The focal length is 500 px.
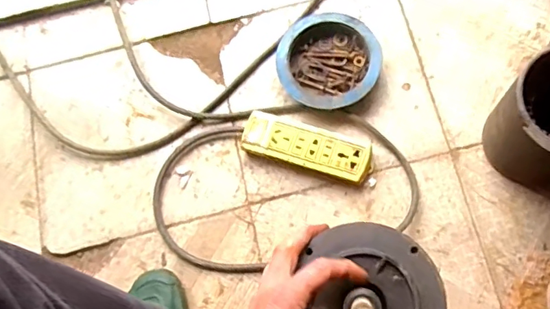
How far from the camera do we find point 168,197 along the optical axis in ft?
2.558

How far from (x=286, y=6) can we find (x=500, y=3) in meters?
0.352

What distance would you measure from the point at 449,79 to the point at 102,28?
577 millimetres

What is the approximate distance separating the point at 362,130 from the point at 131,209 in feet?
1.200

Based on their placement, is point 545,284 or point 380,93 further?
point 380,93

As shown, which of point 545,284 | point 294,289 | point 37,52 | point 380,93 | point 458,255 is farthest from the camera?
point 37,52

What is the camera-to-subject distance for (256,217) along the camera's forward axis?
749mm

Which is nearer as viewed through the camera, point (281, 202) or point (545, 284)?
point (545, 284)

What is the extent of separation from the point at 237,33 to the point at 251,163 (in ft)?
0.733

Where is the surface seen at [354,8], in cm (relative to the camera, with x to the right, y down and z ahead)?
(13.2, -24.1, 81.0)

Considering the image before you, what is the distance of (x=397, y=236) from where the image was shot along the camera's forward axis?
0.463m

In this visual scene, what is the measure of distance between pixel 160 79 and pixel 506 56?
55.2 centimetres

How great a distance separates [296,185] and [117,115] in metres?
0.310

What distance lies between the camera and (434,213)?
0.701 meters

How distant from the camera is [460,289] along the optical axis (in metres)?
0.670

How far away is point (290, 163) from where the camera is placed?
76.3cm

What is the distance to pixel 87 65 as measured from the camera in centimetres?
86.2

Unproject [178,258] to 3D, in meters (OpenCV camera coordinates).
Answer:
(-0.136, 0.148, 0.753)

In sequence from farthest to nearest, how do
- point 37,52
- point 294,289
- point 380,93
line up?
point 37,52, point 380,93, point 294,289

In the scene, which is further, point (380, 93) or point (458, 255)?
point (380, 93)

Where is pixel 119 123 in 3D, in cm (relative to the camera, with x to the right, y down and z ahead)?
(-24.2, -4.9, 83.0)

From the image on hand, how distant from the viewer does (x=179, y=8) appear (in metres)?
0.864

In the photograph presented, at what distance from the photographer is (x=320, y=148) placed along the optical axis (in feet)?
2.388
